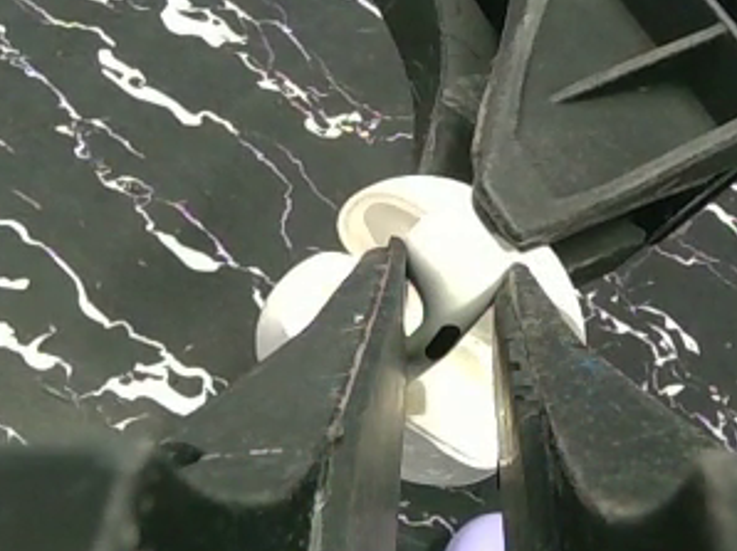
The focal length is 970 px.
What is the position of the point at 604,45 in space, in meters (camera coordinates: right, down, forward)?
(0.050, -0.048, 0.197)

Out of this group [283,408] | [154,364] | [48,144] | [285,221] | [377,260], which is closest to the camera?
[283,408]

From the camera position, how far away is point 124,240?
0.369m

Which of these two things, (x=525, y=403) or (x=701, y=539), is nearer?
(x=701, y=539)

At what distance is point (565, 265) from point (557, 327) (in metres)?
0.089

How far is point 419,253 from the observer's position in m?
0.149

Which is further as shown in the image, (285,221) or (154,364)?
(285,221)

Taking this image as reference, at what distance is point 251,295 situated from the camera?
0.378 metres

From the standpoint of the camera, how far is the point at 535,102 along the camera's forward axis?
0.175 metres

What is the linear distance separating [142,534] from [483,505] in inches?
13.34

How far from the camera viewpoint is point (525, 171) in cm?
16.2

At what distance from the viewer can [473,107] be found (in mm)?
210

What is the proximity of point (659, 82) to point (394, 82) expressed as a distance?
296 mm

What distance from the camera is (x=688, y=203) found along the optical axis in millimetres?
213

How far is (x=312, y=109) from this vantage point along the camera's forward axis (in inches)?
17.65

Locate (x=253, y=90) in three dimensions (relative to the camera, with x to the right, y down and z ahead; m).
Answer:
(-0.052, -0.084, 0.440)

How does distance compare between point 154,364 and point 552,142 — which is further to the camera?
point 154,364

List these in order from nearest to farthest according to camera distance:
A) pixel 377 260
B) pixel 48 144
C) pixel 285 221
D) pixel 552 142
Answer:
pixel 377 260, pixel 552 142, pixel 48 144, pixel 285 221

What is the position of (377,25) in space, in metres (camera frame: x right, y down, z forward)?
(0.005, -0.132, 0.504)

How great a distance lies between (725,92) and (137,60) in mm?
289

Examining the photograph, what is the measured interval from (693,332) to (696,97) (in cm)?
28.8

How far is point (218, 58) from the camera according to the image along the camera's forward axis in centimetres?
44.2

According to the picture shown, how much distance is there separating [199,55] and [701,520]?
0.429 metres
